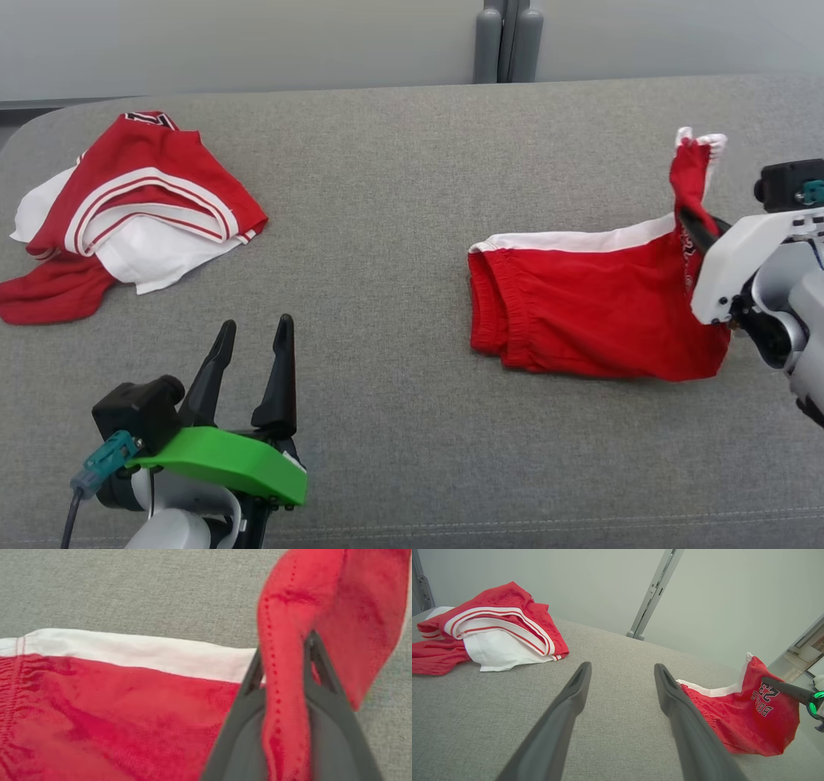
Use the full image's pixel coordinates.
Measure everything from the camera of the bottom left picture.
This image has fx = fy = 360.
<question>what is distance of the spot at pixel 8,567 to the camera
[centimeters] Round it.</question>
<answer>34 cm or so.</answer>
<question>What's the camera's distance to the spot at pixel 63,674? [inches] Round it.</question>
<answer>Around 9 in.</answer>
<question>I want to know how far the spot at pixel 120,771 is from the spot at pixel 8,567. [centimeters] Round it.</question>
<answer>About 23 cm apart.</answer>
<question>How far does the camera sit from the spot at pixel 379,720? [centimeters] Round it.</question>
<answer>That's 19 cm.</answer>
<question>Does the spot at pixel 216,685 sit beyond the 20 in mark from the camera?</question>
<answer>no</answer>
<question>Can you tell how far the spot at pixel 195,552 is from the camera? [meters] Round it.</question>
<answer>0.29 m.</answer>
